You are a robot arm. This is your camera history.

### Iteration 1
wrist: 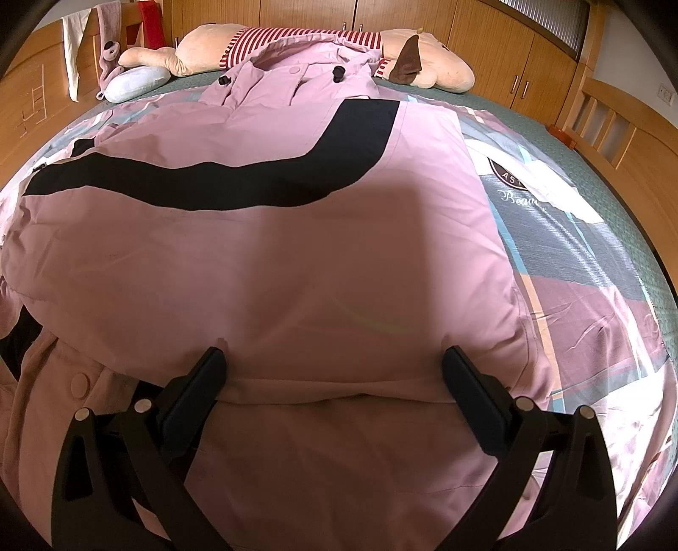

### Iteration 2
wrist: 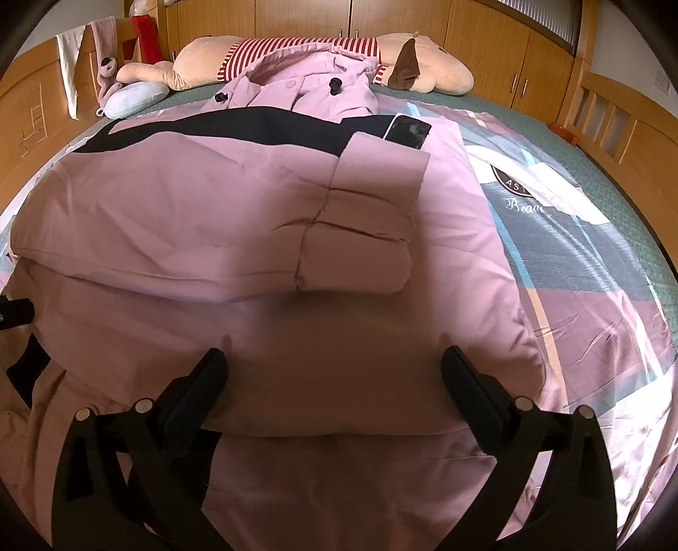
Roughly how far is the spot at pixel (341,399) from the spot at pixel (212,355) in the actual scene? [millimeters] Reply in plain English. Approximately 53 mm.
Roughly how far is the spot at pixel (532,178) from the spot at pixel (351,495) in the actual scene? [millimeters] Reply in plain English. Straight line: 437 mm.
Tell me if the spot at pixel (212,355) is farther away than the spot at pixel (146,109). No.
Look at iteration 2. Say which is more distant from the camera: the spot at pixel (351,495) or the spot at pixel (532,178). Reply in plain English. The spot at pixel (532,178) is more distant.
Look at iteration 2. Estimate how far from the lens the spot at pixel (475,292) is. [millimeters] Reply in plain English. Approximately 120 mm.
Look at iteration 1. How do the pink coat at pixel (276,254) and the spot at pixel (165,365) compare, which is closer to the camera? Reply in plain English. The spot at pixel (165,365) is closer.
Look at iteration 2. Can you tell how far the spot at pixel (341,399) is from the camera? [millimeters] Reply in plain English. Roughly 95 mm.
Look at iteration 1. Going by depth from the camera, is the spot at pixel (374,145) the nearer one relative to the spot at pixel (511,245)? Yes.
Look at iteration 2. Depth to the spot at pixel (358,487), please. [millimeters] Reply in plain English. That's 74 mm.
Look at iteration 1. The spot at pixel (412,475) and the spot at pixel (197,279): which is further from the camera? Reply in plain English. The spot at pixel (197,279) is the more distant one.
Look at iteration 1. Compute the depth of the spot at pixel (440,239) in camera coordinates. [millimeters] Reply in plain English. It's roughly 127 mm from the lens.
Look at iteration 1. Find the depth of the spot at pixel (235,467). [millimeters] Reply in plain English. I'd estimate 77 mm.
